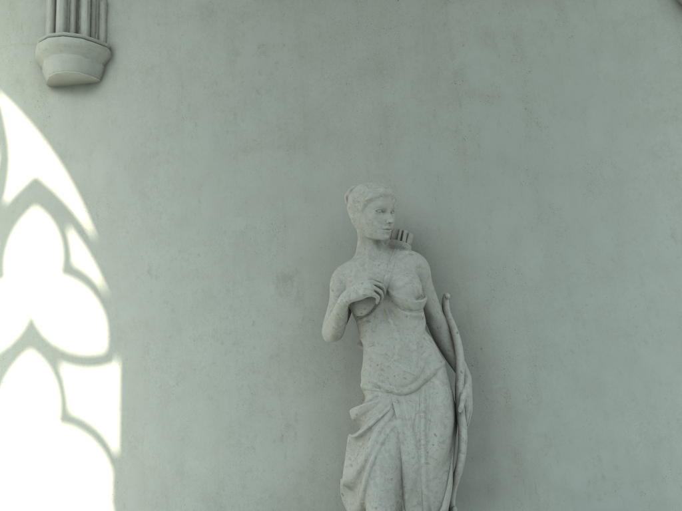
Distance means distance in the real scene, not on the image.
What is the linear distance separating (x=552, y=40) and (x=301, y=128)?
185 cm

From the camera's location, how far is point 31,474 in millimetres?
3972

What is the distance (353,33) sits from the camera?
4.26 m

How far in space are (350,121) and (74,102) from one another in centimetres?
207

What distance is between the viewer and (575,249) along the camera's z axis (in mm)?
3856

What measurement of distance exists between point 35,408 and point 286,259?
6.55 ft

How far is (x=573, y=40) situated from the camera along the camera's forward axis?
4092mm

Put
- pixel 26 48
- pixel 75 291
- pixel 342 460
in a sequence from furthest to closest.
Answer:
pixel 26 48
pixel 75 291
pixel 342 460

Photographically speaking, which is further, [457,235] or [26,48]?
[26,48]

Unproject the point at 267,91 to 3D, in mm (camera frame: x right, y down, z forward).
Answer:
(-530, -1183, 4256)

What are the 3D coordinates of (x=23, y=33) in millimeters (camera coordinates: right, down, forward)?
(-2438, -1706, 4537)

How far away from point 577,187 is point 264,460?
2731 mm

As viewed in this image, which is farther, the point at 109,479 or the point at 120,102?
the point at 120,102

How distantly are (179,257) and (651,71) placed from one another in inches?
137

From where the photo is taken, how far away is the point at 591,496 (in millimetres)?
3605

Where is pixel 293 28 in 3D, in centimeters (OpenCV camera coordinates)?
(-35, -166, 432)

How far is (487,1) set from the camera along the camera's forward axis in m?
4.20

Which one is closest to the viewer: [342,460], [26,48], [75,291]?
[342,460]

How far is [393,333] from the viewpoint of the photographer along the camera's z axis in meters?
3.33

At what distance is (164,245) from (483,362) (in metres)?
2.31

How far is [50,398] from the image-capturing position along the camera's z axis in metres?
4.04

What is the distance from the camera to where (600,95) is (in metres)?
4.01

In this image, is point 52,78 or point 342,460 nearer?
point 342,460
